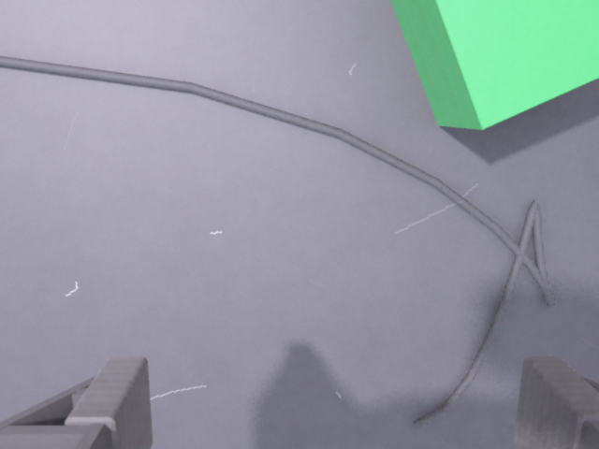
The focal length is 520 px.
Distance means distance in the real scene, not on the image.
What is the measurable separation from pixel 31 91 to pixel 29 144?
0.061 feet

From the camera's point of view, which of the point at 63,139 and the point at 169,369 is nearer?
the point at 63,139

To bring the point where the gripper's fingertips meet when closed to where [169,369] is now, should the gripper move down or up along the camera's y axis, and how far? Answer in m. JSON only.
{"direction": "down", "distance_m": 0.023}

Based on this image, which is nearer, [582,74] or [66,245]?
[582,74]

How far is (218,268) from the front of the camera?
0.198 m

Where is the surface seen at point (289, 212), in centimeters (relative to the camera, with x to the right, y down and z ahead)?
(-0.4, -0.4, 19.4)

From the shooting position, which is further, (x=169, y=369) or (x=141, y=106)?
(x=169, y=369)

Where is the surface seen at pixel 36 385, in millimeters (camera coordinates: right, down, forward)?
(-104, 64, 205)

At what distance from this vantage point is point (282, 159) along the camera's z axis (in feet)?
0.623

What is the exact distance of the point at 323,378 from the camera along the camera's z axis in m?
0.209

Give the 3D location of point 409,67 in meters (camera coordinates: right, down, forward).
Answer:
(0.039, -0.056, 0.185)

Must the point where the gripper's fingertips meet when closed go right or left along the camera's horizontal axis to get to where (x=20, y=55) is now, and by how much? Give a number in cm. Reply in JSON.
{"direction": "left", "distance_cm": 10.3}

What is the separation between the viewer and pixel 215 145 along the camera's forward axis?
18.8 centimetres

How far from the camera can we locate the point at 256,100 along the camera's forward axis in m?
0.185

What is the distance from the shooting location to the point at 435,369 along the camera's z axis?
8.29 inches

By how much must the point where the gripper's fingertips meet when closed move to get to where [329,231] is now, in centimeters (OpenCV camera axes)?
(0.4, -3.2, 9.5)

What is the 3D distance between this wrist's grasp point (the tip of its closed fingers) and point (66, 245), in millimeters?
134

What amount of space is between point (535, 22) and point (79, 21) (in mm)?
145

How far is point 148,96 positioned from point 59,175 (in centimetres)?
4.4

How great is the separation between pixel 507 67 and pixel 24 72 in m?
0.158

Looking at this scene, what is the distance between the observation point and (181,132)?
18.6 centimetres

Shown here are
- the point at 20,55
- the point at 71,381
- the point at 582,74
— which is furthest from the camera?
the point at 71,381

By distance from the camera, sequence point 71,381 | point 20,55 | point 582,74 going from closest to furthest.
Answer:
point 582,74 < point 20,55 < point 71,381

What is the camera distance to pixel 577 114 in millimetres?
191

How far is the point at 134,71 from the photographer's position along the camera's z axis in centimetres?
18.1

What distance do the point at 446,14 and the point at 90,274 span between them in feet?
0.498

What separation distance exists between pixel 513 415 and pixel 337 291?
93 millimetres
